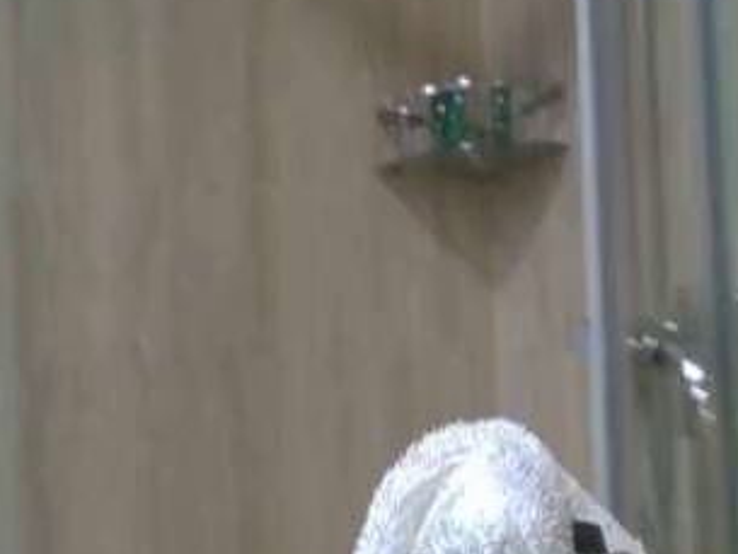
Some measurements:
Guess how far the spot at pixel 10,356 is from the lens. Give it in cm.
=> 109.1
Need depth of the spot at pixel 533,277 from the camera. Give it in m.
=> 1.273
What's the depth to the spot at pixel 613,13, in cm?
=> 48.1
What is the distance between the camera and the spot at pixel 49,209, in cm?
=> 112.6
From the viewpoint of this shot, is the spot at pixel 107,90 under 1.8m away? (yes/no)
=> Yes.
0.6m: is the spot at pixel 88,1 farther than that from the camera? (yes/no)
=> Yes.
